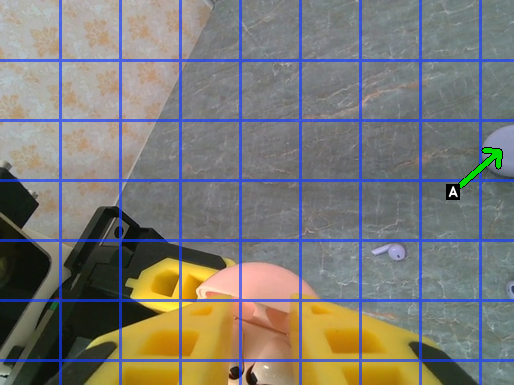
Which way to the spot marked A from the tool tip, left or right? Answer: Right
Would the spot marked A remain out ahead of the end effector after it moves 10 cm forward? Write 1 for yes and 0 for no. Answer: 1
